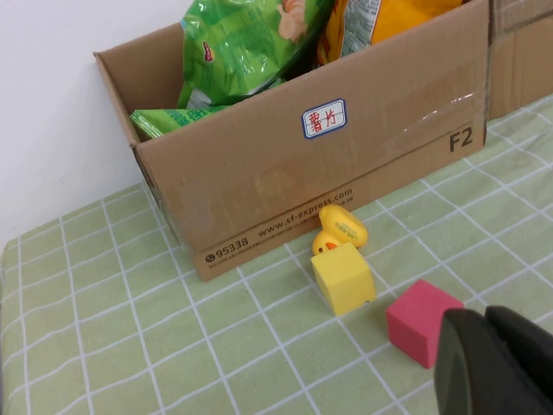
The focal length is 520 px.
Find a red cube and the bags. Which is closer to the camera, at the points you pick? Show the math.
Red cube: at (422, 321), depth: about 35.7 cm
Bags: at (243, 44), depth: about 50.0 cm
Depths: 35.7 < 50.0
Answer: red cube
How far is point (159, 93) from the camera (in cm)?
58.4
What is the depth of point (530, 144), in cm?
52.8
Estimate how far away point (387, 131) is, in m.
0.46
